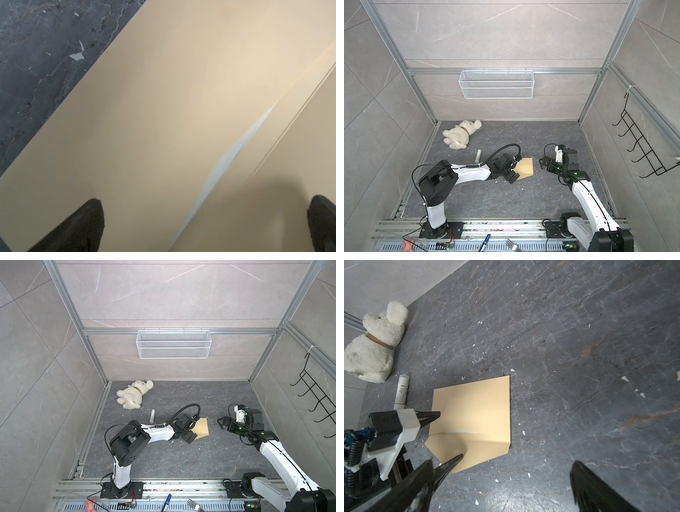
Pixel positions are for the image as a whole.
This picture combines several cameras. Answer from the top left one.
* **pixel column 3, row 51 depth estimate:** 6.1 inches
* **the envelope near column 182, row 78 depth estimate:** 4.8 inches
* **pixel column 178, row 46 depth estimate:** 4.8 inches
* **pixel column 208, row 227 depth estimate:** 4.6 inches
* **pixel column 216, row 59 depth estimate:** 4.5 inches
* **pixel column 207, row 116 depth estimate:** 4.6 inches
